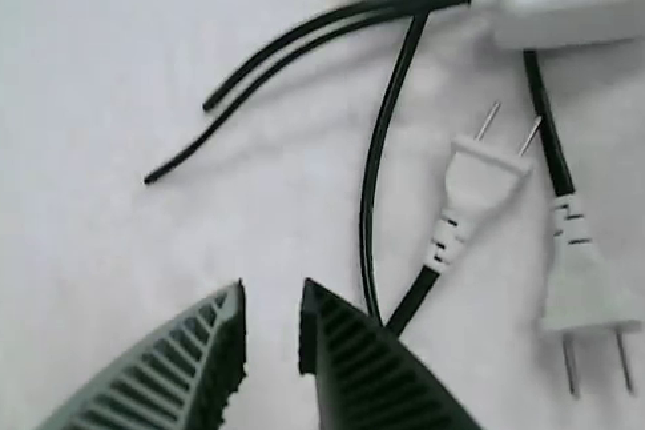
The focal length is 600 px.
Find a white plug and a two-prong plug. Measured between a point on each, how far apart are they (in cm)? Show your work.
White plug: at (587, 304), depth ≈ 16.4 cm
Two-prong plug: at (498, 179), depth ≈ 18.4 cm
Difference in the image plane ≈ 3.8 cm
Depth difference = 18.4 − 16.4 = 2.0 cm
Straight-line distance = √(difference in the image plane² + depth difference²) = √(3.8² + 2.0²) = 4.3 cm
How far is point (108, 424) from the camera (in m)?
0.09
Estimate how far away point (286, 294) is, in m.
0.21
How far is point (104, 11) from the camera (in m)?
0.29
